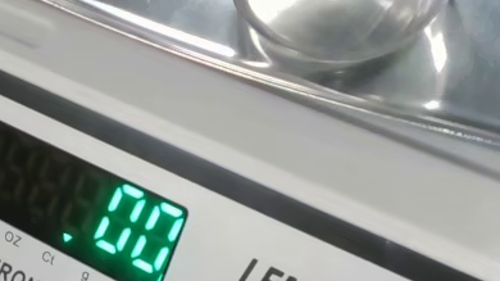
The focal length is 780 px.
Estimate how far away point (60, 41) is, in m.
0.211
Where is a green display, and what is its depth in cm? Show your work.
Location: (121, 229)
Endpoints: (39, 239), (77, 158)
Apparent size = sqrt((77 - 39)^2 + (239 - 158)^2) = 89 px
Actual size ≈ 2.5 cm
Distance from the camera = focal length * actual size / apparent size = 780 * 2.5 / 89 = 21.9 cm
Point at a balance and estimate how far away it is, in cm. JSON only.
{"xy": [291, 267], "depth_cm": 18.5}
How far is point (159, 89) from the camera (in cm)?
20.0
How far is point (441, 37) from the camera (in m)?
0.186
